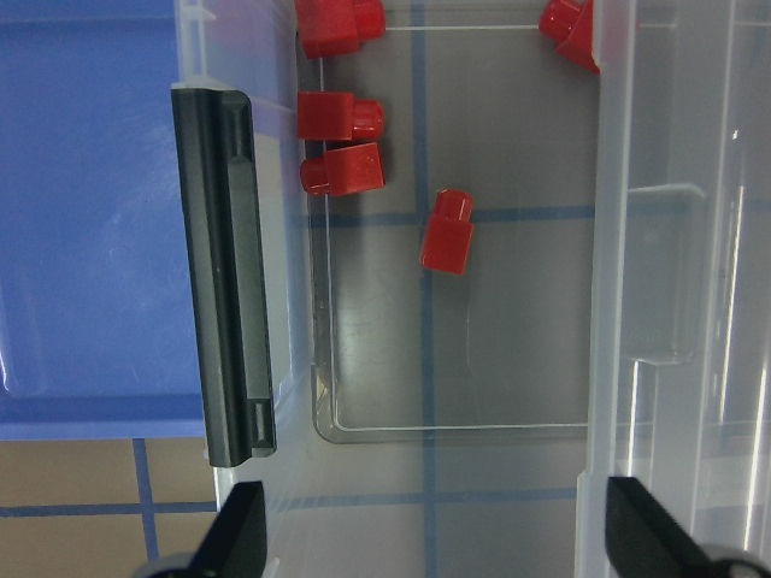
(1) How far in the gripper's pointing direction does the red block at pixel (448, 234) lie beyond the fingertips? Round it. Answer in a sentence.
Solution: The red block at pixel (448, 234) lies ahead of the gripper tips, along the gripper axis, by 23 centimetres.
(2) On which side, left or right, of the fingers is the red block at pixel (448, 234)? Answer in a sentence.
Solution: Relative to my fingers, the red block at pixel (448, 234) is on my right.
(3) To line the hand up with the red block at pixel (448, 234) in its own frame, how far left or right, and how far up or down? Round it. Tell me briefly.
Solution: Move 3 centimetres right and 7 centimetres up.
